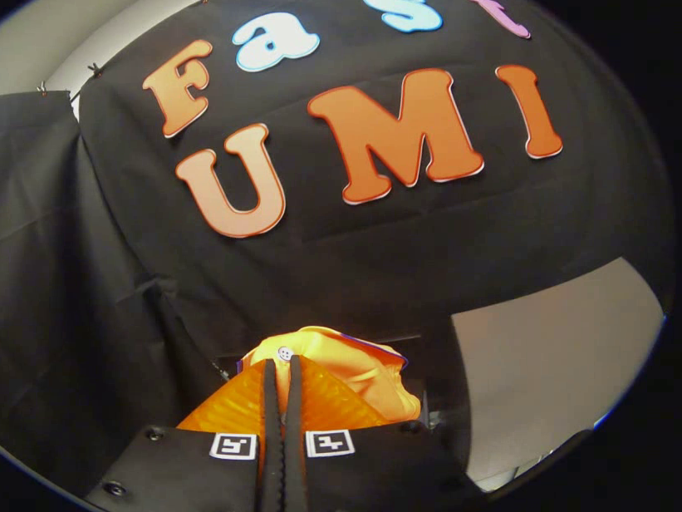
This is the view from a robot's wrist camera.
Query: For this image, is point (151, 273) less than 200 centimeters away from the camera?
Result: yes
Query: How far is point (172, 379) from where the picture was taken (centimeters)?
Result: 66.2 centimeters
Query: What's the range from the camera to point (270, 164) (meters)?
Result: 0.640 meters
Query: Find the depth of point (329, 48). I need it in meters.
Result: 0.483 meters
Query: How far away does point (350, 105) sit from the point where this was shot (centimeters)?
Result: 55.7 centimeters
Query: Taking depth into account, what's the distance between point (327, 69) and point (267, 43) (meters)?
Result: 0.203 meters
